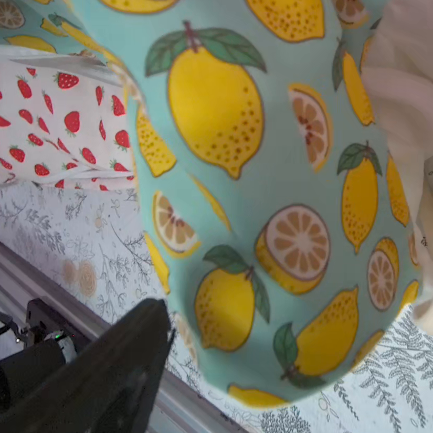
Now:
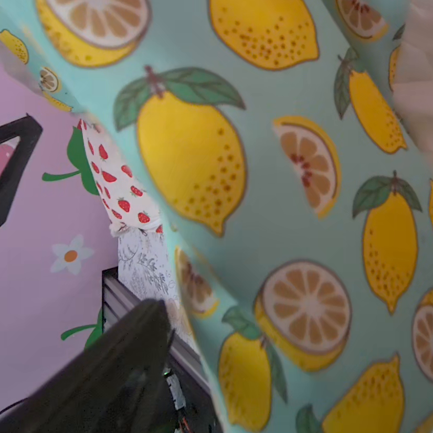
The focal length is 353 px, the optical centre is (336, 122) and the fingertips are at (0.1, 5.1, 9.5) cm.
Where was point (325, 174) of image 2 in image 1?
[321, 136]
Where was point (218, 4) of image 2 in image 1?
out of view
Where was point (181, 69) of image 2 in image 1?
[216, 28]
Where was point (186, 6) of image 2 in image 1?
out of view
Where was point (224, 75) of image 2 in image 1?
[251, 40]
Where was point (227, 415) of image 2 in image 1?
[200, 341]
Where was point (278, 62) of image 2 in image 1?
[294, 35]
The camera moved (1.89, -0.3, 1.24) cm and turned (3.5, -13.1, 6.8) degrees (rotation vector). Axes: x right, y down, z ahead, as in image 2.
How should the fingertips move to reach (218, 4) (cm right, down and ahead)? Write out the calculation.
Match in image 1: out of view, so can't triangulate
Depth ≈ 7.9 cm
Right of the camera ≈ -2.7 cm
Down from the camera ≈ -2.4 cm
Offset = (right, down, depth) - fingertips = (-2.7, -2.4, 7.9) - (0.1, 5.1, 9.5) = (-2.8, -7.5, -1.6) cm
Would closing now pinch that exact spot? no
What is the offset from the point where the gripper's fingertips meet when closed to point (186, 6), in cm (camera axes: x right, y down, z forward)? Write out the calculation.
Match in image 1: out of view, so can't triangulate
Depth ≈ 7.7 cm
Right of the camera ≈ -3.3 cm
Down from the camera ≈ -2.3 cm
Offset = (right, down, depth) - fingertips = (-3.3, -2.3, 7.7) - (0.1, 5.1, 9.5) = (-3.4, -7.4, -1.8) cm
Would closing now pinch that exact spot? no
